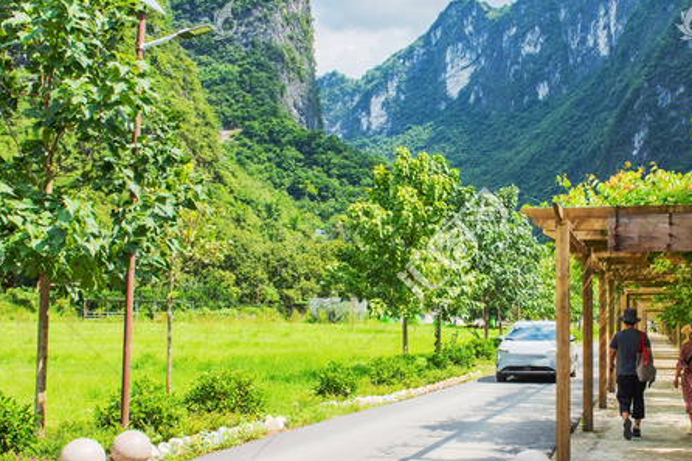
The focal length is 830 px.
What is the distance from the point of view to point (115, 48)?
10.8 meters

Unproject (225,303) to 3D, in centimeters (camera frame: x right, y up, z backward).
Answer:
(-907, -569, -6557)

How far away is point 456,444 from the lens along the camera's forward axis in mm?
11037

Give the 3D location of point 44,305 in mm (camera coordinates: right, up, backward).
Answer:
(-3499, -888, -10282)

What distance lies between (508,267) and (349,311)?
105ft

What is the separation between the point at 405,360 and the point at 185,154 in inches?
405

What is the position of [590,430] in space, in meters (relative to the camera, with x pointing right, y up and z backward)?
(3.77, -3.10, -12.30)

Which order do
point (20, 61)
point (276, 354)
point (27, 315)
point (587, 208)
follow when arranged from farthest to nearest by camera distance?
point (27, 315) → point (276, 354) → point (20, 61) → point (587, 208)

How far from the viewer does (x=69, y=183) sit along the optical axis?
413 inches

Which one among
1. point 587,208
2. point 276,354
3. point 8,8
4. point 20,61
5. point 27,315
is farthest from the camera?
point 27,315

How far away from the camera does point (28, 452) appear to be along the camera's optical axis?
9.16 m

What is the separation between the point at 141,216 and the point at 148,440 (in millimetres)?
2616

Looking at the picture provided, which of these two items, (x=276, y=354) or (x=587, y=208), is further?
(x=276, y=354)

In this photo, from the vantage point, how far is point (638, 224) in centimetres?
846

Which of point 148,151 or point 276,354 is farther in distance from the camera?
point 276,354

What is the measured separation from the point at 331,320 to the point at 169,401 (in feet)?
163

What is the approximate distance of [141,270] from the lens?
1109 cm

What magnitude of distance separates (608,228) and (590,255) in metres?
3.20

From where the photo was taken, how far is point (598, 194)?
9466 millimetres

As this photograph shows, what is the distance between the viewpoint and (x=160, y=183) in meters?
10.7

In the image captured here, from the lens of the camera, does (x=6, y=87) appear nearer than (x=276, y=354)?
Yes

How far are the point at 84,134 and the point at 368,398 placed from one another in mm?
8430

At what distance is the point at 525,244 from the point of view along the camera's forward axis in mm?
37119
